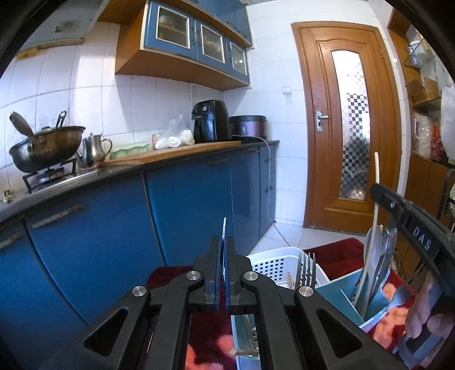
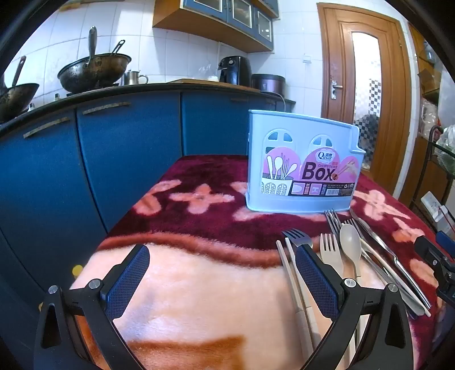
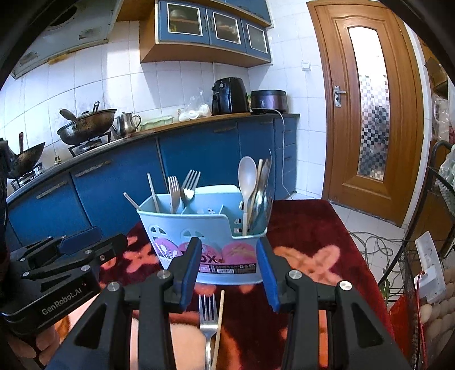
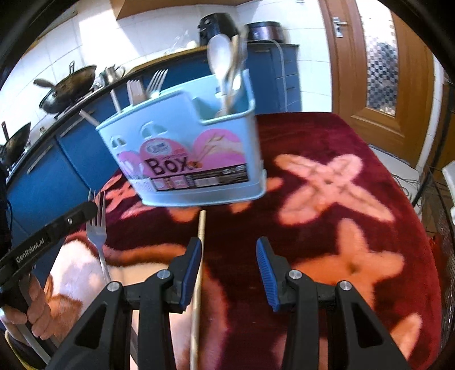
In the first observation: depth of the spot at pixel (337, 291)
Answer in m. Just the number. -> 0.149
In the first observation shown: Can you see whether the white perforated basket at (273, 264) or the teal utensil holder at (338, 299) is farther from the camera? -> white perforated basket
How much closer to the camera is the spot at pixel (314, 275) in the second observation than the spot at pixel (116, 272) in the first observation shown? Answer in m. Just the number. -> 0.336
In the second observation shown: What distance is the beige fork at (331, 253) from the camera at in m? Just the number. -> 0.159
